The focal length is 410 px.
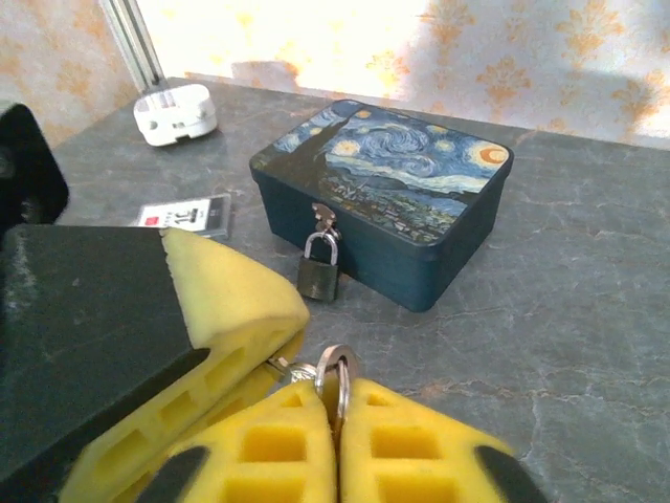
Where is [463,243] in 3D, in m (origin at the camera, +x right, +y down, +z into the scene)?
(0.089, -0.003, 0.292)

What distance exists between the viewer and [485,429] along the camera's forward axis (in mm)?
241

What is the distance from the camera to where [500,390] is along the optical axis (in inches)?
10.12

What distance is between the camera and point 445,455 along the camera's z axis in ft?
0.204

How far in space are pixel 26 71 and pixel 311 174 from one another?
1.657 feet

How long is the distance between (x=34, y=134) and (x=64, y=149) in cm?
47.3

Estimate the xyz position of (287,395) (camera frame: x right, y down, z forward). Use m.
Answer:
(-0.010, 0.029, 0.082)

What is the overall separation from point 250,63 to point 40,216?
0.544m

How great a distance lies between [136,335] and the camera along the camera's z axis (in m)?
0.076

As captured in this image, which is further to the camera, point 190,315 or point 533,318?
point 533,318

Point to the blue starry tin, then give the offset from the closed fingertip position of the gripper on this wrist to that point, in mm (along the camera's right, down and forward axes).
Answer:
[387,199], offset (33, -68, 186)

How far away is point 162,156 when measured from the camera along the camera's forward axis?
0.490 metres

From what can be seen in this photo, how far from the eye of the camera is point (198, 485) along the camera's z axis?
0.055m

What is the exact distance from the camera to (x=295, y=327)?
0.104m

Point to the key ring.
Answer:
(340,363)

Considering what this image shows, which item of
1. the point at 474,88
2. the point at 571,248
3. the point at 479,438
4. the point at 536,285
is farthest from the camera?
the point at 474,88

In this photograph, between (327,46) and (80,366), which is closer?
(80,366)

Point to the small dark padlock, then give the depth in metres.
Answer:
[319, 275], 0.306 metres

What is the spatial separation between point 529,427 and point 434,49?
1.378 feet

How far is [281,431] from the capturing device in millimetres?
71
